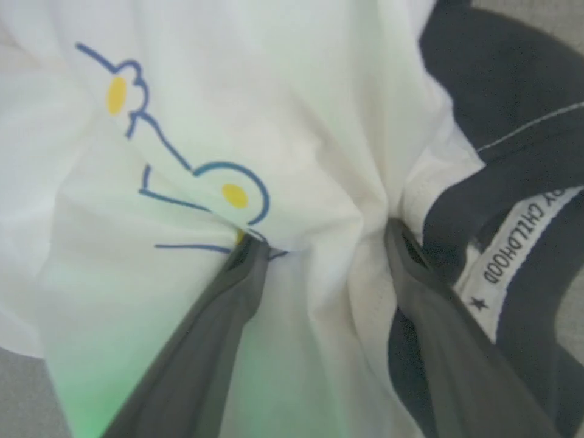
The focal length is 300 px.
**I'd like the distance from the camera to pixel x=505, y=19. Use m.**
0.087

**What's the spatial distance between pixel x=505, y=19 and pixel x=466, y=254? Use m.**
0.078

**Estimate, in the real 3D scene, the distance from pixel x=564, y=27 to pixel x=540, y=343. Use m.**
0.103

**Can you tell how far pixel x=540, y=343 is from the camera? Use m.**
0.090

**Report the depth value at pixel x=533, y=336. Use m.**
0.091

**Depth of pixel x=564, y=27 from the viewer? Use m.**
0.082

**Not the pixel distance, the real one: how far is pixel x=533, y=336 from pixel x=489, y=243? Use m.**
0.034

